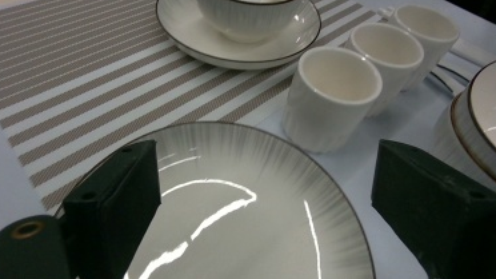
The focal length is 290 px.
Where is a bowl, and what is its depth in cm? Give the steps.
Position in the image: (247, 20)
Opposite edges: (199, 8), (298, 8)
Size in pixels = 298 − 199 = 99 px
Actual size ≈ 9.6 cm
Distance = focal length × actual size ÷ size in pixels = 290 × 9.6 ÷ 99 = 28.1 cm
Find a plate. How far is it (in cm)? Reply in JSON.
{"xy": [195, 38], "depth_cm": 32.4}
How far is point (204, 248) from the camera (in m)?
0.19
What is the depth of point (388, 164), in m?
0.09
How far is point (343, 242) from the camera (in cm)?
18.0
